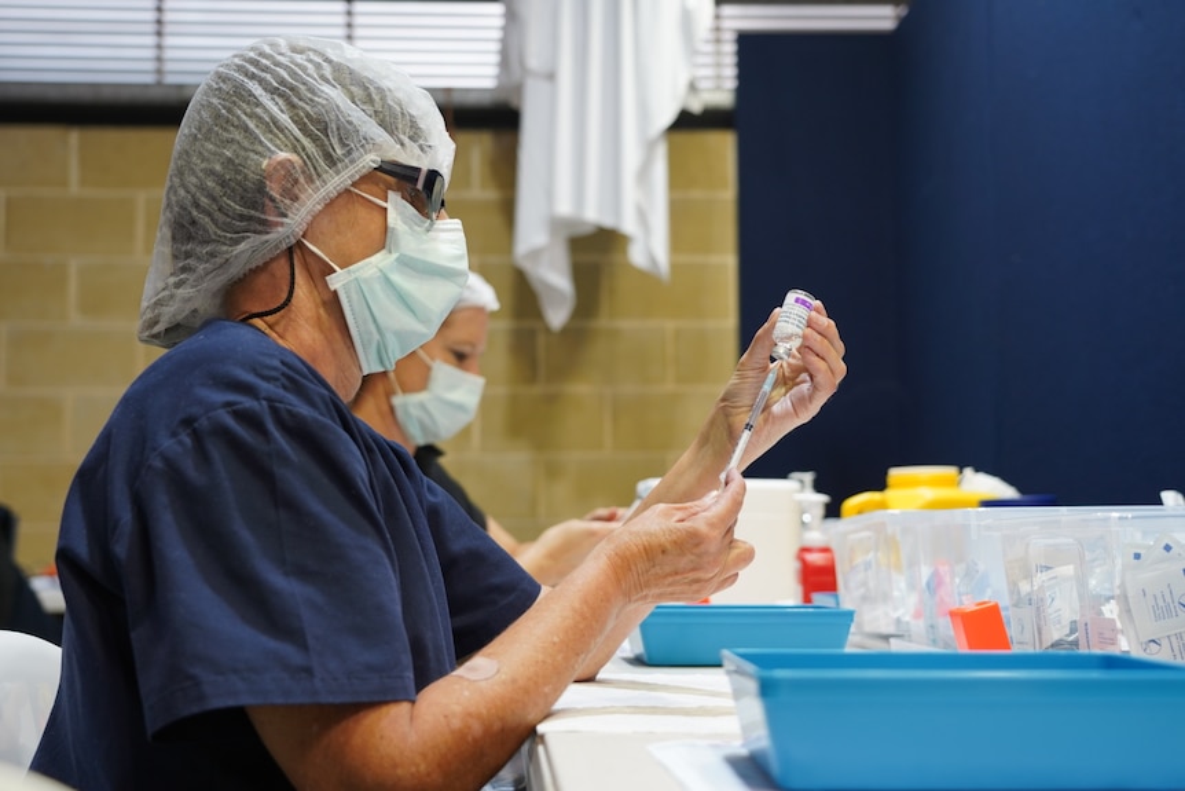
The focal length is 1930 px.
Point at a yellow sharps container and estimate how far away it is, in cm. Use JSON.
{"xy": [916, 491], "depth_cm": 194.5}
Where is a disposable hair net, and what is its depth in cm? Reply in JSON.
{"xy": [272, 167], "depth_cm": 139.6}
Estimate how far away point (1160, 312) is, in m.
1.81
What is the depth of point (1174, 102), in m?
1.76
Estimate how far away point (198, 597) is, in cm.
118.5
